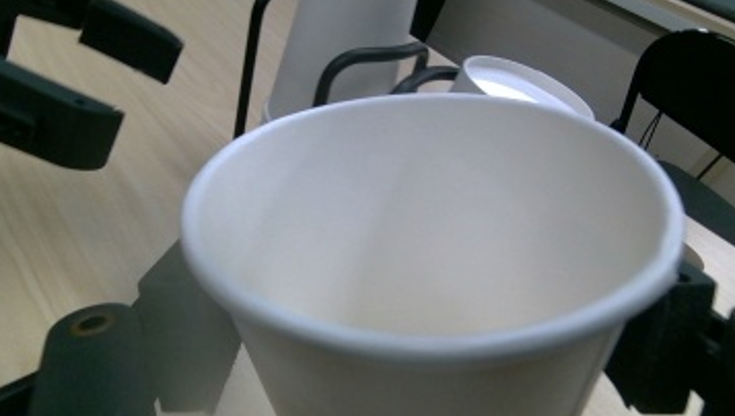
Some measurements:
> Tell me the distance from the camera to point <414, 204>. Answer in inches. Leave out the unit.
3.9
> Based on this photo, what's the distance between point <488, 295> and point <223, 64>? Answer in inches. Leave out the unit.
15.0
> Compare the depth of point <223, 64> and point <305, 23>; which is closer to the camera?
point <305, 23>
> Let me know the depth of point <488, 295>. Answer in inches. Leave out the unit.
3.9
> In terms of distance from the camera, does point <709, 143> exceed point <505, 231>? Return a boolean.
True
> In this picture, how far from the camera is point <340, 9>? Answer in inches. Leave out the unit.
7.9
